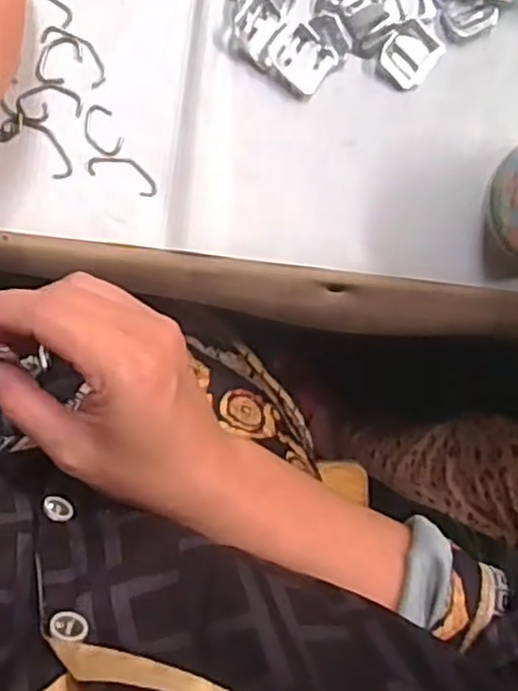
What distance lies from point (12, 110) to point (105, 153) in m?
0.055

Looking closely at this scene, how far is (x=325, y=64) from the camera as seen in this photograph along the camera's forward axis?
0.421 m

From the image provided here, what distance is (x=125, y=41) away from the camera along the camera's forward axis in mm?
408

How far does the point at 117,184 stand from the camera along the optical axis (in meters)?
0.410

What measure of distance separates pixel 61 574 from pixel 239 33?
0.298 m

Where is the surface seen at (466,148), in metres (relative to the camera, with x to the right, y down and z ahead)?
(0.123, -0.117, 0.438)

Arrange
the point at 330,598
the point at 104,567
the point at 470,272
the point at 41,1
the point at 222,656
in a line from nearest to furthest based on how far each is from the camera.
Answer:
the point at 222,656 → the point at 104,567 → the point at 330,598 → the point at 41,1 → the point at 470,272

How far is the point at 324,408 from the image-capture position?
1.176 m

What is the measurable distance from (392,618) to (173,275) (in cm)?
21.8

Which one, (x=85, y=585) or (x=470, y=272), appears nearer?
(x=85, y=585)

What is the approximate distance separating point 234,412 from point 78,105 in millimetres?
215

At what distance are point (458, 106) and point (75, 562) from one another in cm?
33.0

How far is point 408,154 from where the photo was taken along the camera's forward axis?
436 millimetres

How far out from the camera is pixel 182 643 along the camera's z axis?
0.250 m

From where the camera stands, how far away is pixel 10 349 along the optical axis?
30.0 cm

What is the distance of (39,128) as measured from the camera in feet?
1.317

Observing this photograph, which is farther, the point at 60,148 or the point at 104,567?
the point at 60,148

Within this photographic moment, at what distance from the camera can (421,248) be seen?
44.2 cm

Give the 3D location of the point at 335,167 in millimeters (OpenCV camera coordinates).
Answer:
(45, -105, 432)

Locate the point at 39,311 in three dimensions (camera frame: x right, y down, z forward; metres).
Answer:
(-0.081, -0.013, 0.271)

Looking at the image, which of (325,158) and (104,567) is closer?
(104,567)

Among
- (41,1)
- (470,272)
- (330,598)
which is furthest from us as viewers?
(470,272)

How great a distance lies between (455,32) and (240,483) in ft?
0.960
